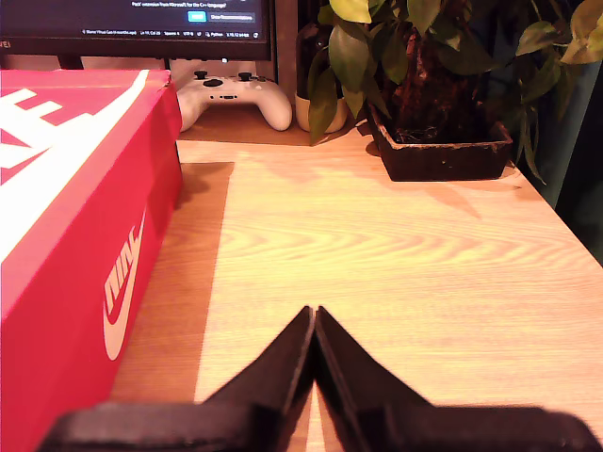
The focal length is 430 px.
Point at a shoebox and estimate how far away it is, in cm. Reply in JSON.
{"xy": [75, 217], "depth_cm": 20.3}
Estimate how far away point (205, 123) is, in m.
0.569
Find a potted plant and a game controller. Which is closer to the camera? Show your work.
Potted plant: pixel (438, 156), depth ≈ 42.6 cm
Game controller: pixel (236, 93), depth ≈ 54.6 cm
Depths: 42.6 < 54.6
Closer: potted plant
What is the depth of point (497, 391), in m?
0.250
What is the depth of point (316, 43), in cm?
47.3
